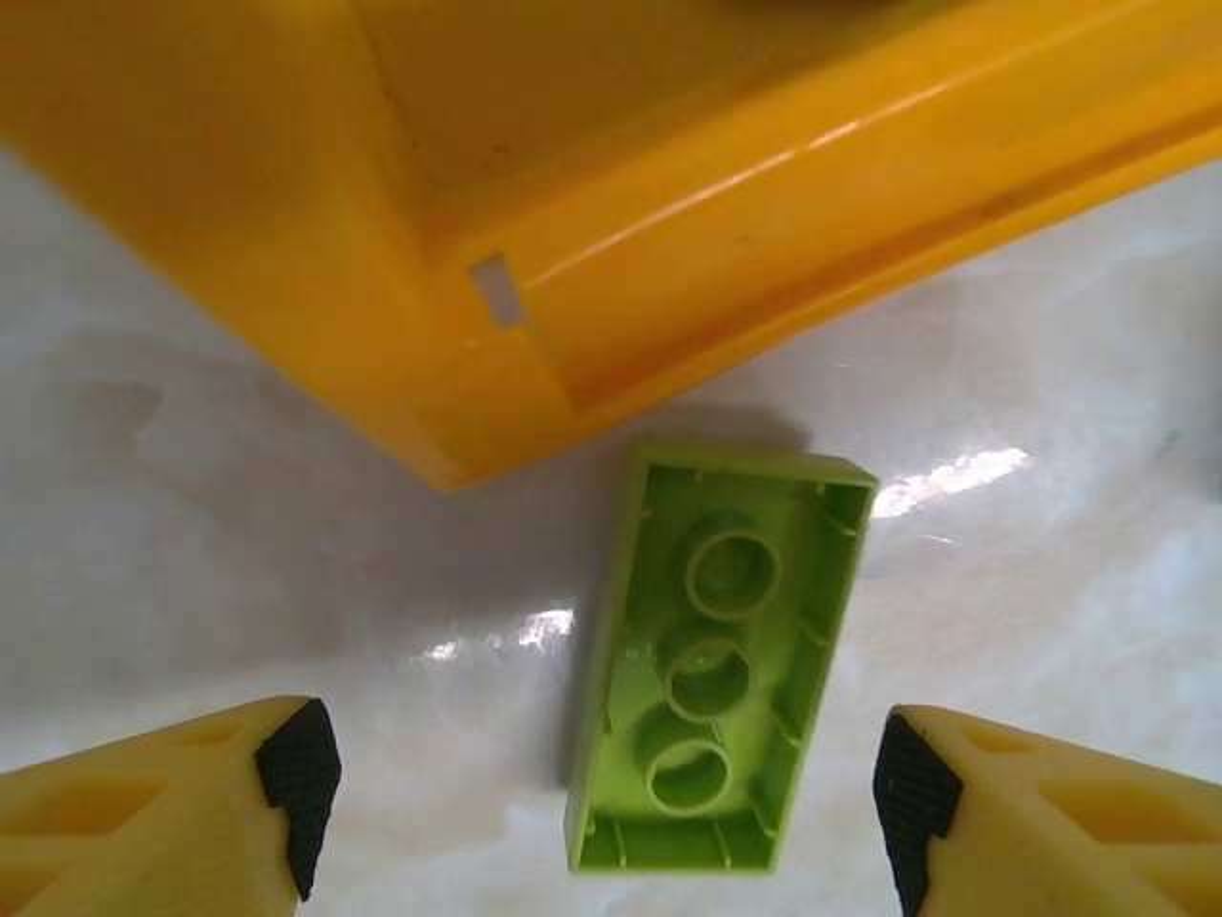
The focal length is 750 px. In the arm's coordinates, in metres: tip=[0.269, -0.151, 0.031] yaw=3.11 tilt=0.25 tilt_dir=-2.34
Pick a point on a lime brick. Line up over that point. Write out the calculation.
Lime brick: pixel (716, 660)
Where the gripper would land: (589, 684)
Offset right in the image: about 0.018 m
Offset up in the image: about 0.003 m
Image right, in the arm's axes = (cos(yaw), sin(yaw)) = (cos(3.11), sin(3.11)) = (-1.000, 0.032)
Image up, in the arm's axes = (-sin(yaw), cos(yaw)) = (-0.032, -1.000)
Move = offset right * image right + offset up * image up = 0.018 * (-1.000, 0.032) + 0.003 * (-0.032, -1.000) = (-0.018, -0.002) m
New position = tip + move = (0.269, -0.151) + (-0.018, -0.002) = (0.251, -0.153) m
Distance to move = sqrt((-0.018)^2 + (-0.002)^2) = 0.018 m
Lined up already (within 0.02 m)? 0.018 < 0.02, so yes
